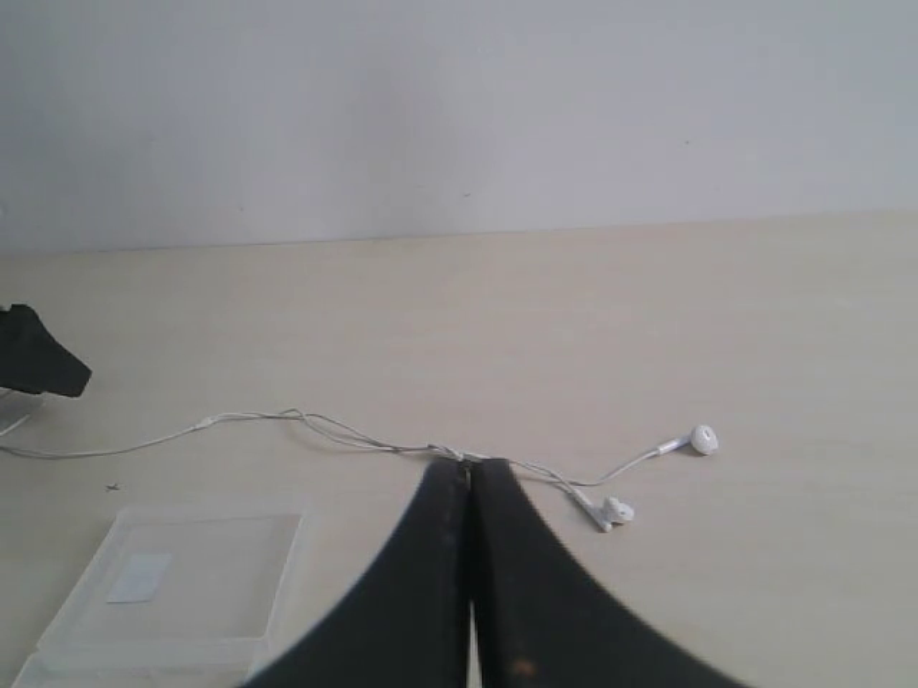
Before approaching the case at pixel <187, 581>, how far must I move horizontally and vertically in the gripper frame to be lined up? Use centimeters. Go 14.0 cm left and 18.6 cm down.
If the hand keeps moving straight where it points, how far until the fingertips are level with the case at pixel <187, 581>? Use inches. Estimated 7.9 in.
